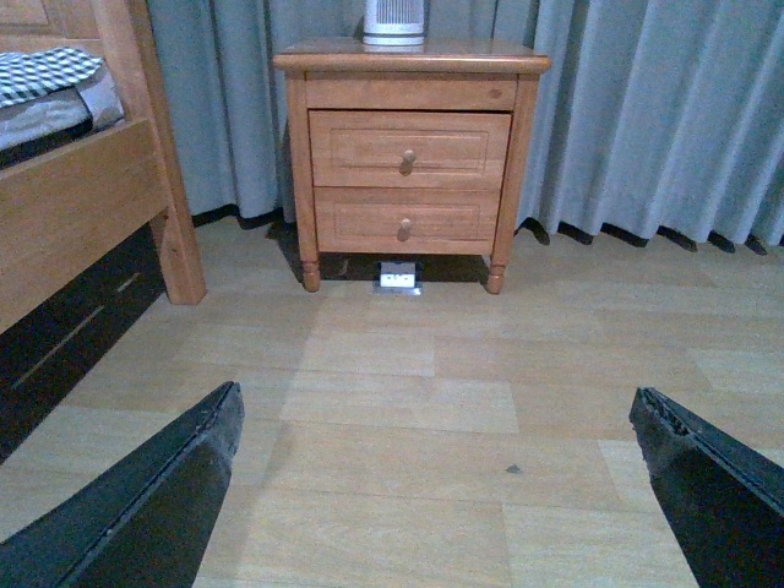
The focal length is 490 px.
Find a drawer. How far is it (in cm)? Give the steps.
Position in the image: (374, 150)
Edge pixels: (312, 148), (505, 152)
Apparent size = sqrt((505 - 312)^2 + (152 - 148)^2) = 193 px
Actual size: about 36.3 cm
Distance = focal length * actual size / apparent size = 490 * 36.3 / 193 = 92.2 cm
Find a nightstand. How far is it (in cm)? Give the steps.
Position in the image: (409, 135)
Edge pixels: (293, 164), (523, 167)
Apparent size = sqrt((523 - 293)^2 + (167 - 164)^2) = 230 px
Actual size: about 43.4 cm
Distance = focal length * actual size / apparent size = 490 * 43.4 / 230 = 92.5 cm
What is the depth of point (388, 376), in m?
0.894
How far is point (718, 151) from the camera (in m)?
1.170
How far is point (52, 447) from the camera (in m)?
0.731
